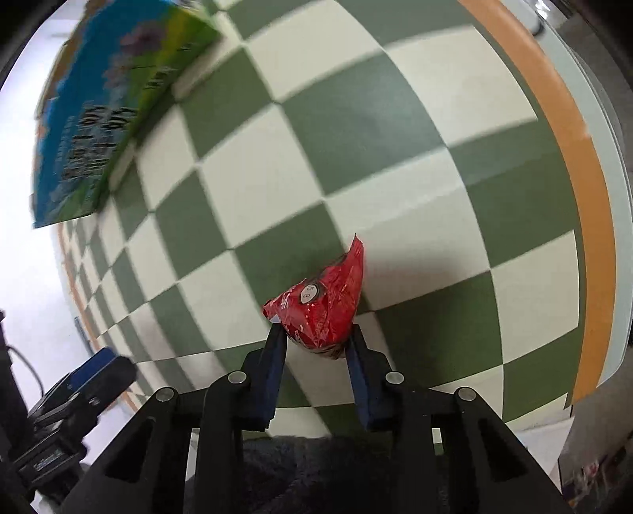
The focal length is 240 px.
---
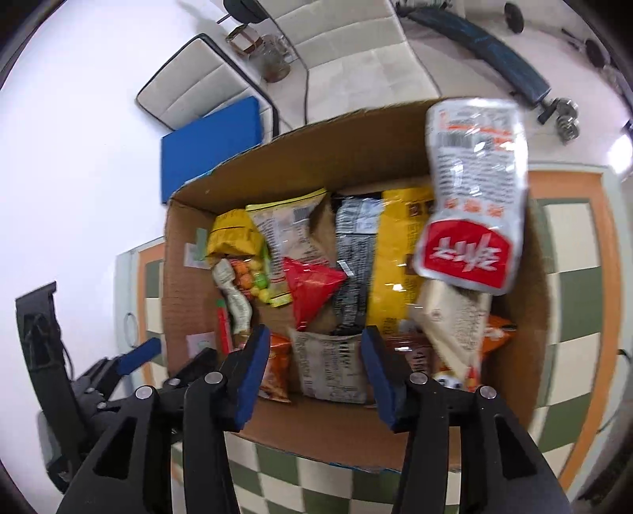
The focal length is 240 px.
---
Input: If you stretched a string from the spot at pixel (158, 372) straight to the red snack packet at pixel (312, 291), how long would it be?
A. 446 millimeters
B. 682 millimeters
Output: A
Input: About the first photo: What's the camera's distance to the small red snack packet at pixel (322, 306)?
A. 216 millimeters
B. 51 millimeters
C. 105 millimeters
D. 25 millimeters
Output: C
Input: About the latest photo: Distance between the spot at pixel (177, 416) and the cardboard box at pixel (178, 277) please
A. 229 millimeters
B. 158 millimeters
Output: A
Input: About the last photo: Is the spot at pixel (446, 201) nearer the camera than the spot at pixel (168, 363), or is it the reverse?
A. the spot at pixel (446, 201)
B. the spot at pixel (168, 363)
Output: A
